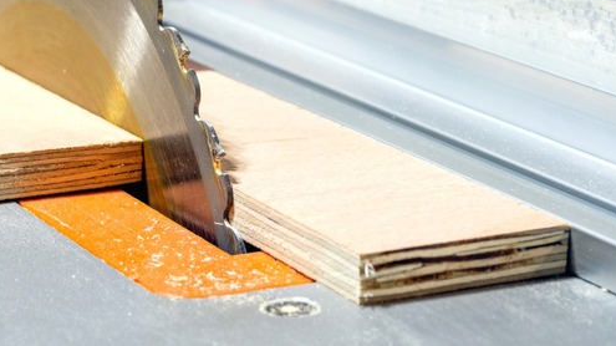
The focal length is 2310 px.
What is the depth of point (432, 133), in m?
0.79
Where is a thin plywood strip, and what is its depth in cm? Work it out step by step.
Pixel: (368, 207)
Opposite edges: (202, 112), (560, 271)
Size in pixels = sqrt((560 - 202)**2 + (271 - 112)**2) = 392 px
Physical size ~ 12.0 cm
Depth = focal length * physical size / size in pixels = 2310 * 12.0 / 392 = 70.7 cm
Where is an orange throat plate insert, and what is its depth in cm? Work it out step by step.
Pixel: (157, 248)
Opposite edges: (23, 201), (309, 283)
Size in pixels = sqrt((309 - 23)**2 + (283 - 201)**2) = 298 px
Physical size ~ 9.2 cm
Depth = focal length * physical size / size in pixels = 2310 * 9.2 / 298 = 71.3 cm
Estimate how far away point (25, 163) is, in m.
0.76
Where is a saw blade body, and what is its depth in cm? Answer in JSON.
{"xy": [82, 32], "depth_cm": 80.7}
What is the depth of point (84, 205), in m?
0.76
